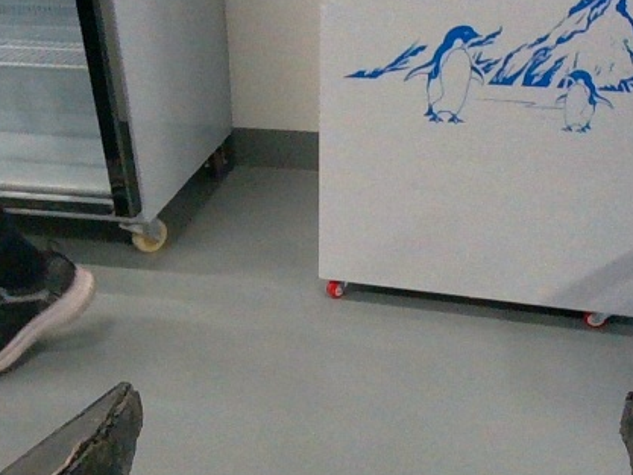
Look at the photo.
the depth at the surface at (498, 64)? 0.768 metres
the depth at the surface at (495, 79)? 0.776 metres
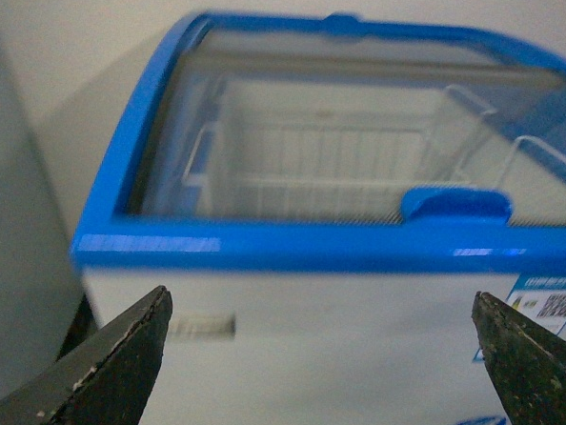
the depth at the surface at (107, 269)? 0.246 metres
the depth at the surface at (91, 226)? 0.242 metres
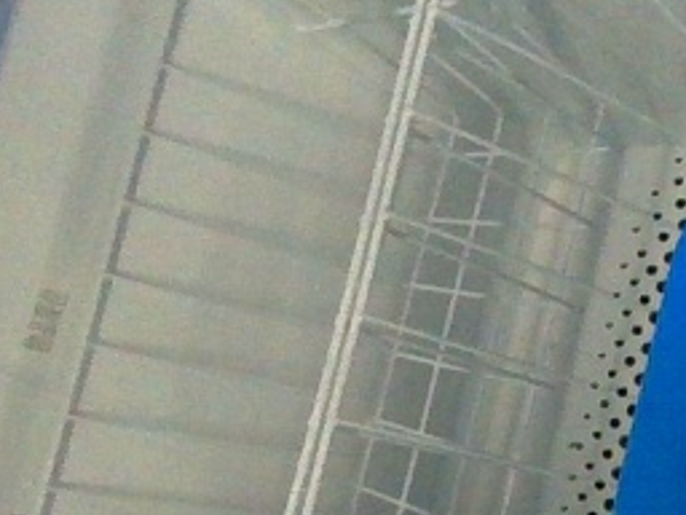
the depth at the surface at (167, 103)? 0.587 metres
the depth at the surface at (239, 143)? 0.614 metres
